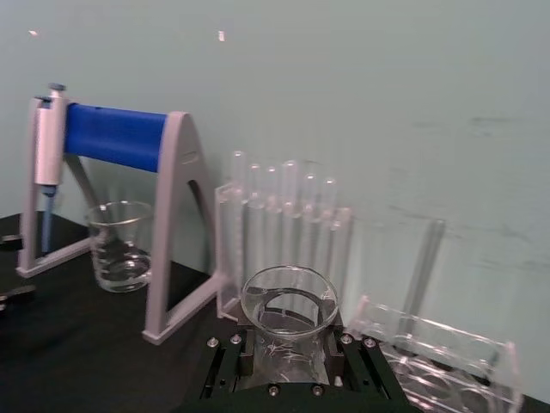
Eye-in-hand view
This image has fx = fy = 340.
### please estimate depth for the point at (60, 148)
~46.3 cm

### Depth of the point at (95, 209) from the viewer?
~51.9 cm

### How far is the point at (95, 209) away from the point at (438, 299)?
~49.3 cm

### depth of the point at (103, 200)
~65.6 cm

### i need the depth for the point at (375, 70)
~34.3 cm

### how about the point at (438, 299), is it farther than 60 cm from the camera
No

